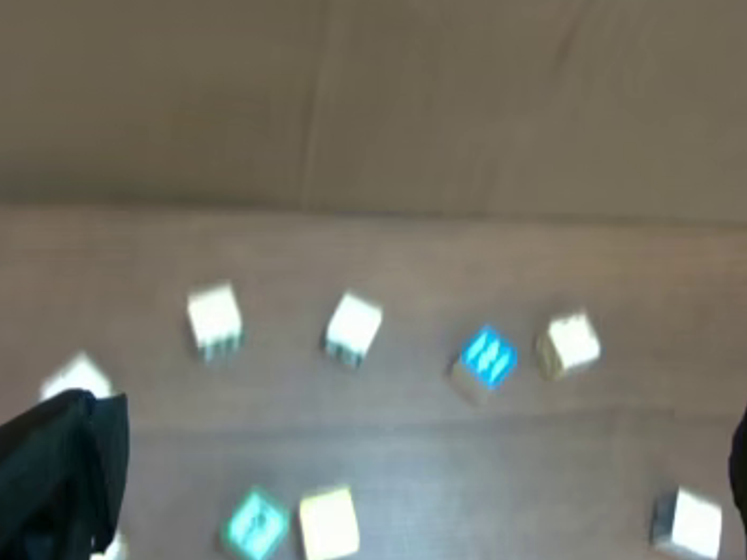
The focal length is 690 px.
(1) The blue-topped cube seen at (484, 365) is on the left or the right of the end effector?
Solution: right
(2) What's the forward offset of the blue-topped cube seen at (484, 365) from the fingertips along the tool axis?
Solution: 29.6 cm
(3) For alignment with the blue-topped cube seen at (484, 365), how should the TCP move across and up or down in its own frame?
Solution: 5.4 cm right and 24.1 cm down
